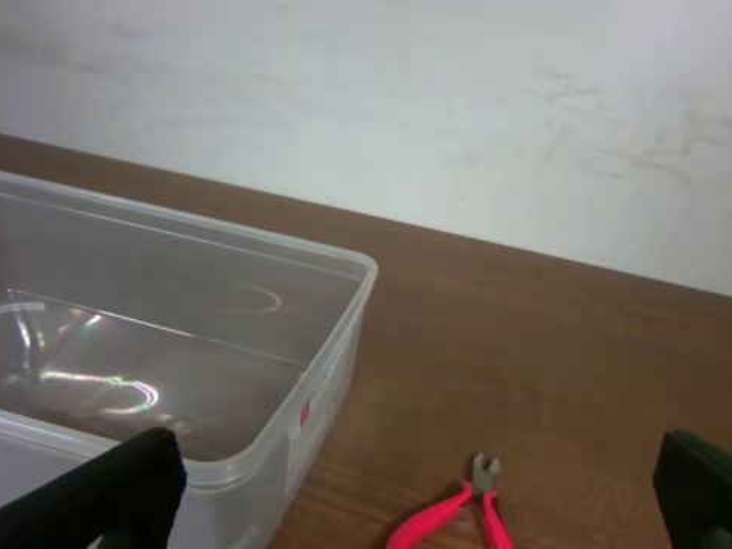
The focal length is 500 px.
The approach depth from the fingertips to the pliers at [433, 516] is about 12.3 centimetres.
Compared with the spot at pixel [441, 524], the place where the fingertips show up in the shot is higher.
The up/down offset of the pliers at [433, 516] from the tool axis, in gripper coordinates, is 16.8 centimetres down.
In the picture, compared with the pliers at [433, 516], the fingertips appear higher.
